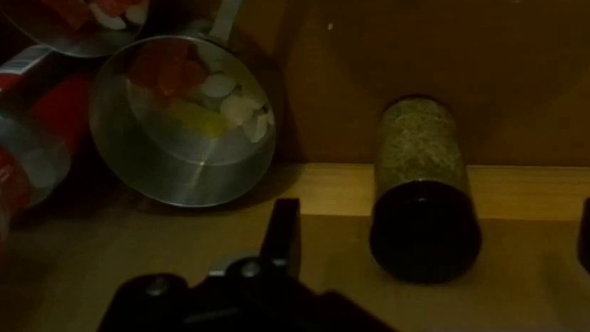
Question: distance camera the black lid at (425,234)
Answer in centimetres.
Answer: 22.3 cm

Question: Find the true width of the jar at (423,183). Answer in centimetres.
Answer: 4.1 cm

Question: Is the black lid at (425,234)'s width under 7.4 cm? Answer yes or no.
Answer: yes

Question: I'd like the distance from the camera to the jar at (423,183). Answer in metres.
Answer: 0.223 m

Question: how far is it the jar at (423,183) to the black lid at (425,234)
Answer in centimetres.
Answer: 2.2 cm

